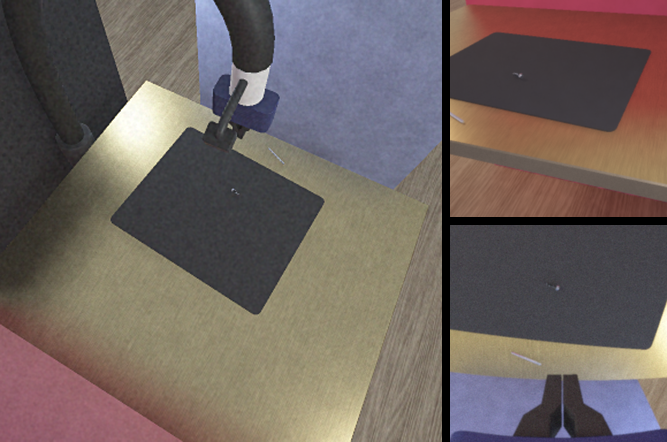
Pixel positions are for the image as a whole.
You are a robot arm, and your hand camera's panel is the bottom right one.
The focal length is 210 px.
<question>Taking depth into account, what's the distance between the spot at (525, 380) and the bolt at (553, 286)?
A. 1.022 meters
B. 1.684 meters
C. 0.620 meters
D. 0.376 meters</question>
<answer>C.</answer>
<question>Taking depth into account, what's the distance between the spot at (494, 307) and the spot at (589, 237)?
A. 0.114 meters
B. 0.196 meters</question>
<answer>B.</answer>
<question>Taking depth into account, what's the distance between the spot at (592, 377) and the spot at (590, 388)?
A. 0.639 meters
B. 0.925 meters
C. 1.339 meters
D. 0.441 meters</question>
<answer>D.</answer>
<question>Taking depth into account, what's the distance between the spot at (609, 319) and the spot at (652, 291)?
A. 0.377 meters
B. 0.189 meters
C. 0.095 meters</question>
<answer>C.</answer>
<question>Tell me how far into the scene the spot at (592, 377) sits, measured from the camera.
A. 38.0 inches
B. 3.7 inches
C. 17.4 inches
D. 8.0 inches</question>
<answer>C.</answer>
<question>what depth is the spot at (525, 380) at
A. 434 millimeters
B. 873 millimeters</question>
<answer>B.</answer>
